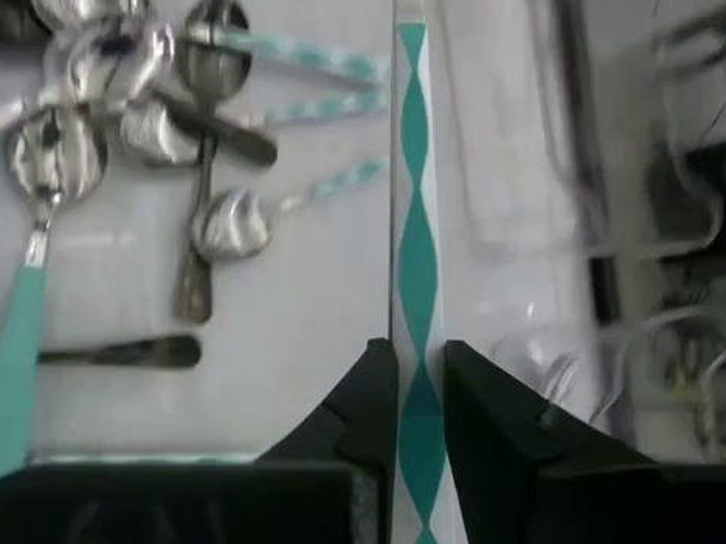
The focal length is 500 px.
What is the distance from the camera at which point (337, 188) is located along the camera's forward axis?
1.003 feet

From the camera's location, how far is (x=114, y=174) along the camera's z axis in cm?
23.5

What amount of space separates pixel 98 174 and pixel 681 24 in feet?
9.784

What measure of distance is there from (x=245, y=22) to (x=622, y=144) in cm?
37.0

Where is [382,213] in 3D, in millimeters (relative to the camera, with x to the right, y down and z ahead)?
(13, -38, 326)

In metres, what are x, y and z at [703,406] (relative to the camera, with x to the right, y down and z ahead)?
(1.590, 0.631, 2.314)

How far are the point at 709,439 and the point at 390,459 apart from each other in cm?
288.6

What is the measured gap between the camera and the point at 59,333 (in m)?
0.219

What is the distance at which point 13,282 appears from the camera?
209 mm

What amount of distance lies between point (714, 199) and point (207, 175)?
234.1 centimetres

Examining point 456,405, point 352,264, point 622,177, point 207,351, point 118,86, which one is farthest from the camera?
point 622,177

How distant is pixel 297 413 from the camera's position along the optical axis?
28.0 centimetres

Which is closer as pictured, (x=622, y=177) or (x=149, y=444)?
(x=149, y=444)

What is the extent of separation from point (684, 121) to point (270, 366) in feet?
9.295

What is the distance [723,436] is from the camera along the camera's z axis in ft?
7.639

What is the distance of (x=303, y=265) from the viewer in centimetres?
29.0

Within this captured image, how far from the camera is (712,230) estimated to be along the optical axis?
2.035 m

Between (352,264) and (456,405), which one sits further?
(352,264)

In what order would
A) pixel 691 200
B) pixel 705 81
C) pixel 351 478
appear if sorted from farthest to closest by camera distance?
pixel 705 81, pixel 691 200, pixel 351 478

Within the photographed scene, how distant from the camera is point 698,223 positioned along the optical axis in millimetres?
2077

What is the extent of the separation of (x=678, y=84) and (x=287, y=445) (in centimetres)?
305.4

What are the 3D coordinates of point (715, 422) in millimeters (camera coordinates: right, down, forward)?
(1670, 713, 2344)
